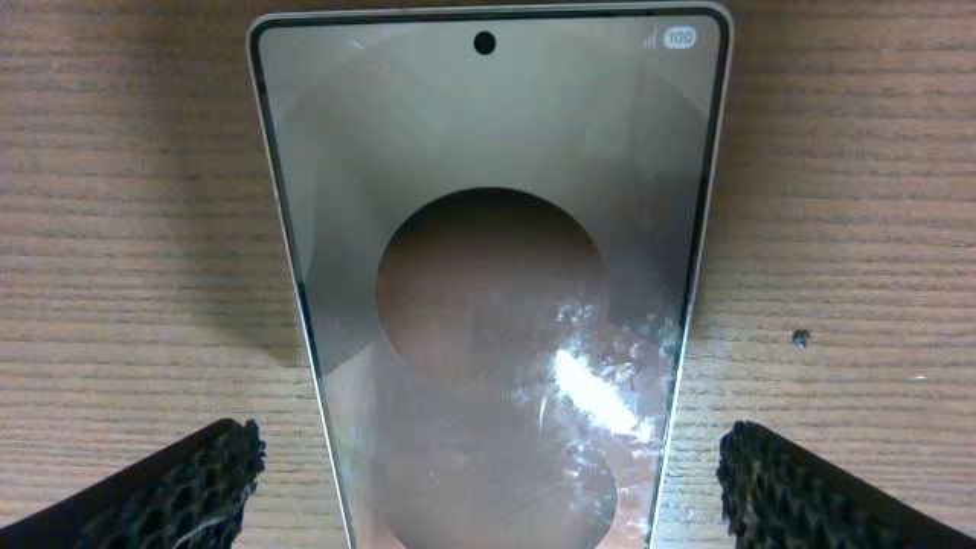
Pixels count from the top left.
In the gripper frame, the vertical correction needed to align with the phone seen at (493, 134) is 6 centimetres up.
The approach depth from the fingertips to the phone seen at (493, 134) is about 2 centimetres.
